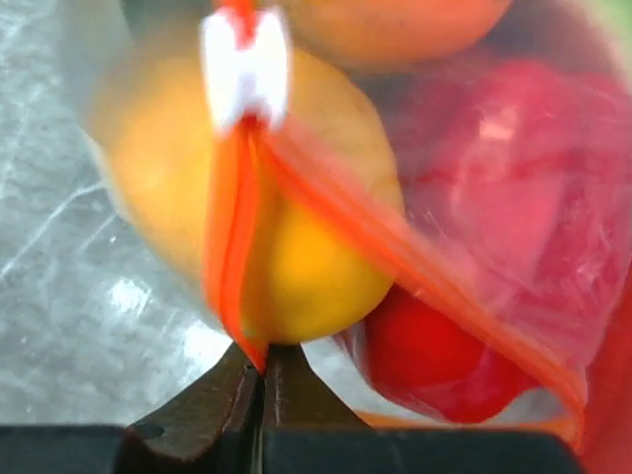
Operator: what depth is the surface at [242, 172] at
Report lengths in centimetres. No need to be exact. Just the number.
Robot: 10
Operator: Estimate the camera's range to the surface at [311, 311]. Report lengths in centimetres. No need to be exact. Just the number.
Robot: 11
Operator: Camera-to-surface at [263, 289] range? Report lengths in centimetres. No need to be exact. Just the number.
Robot: 11
Operator: Say how far the surface at [239, 58] is from the surface at [263, 289]. Report lengths in centimetres. No need to be exact. Just the number.
Robot: 4
